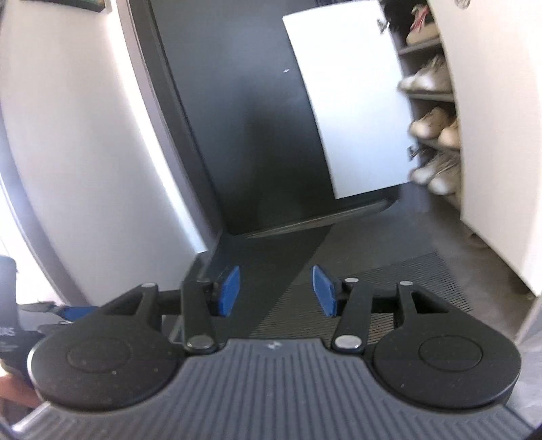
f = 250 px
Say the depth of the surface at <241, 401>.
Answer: 42 millimeters.
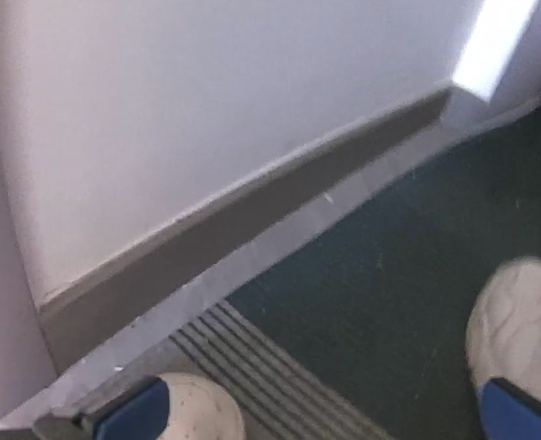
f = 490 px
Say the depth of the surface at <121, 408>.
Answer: 101 millimeters.
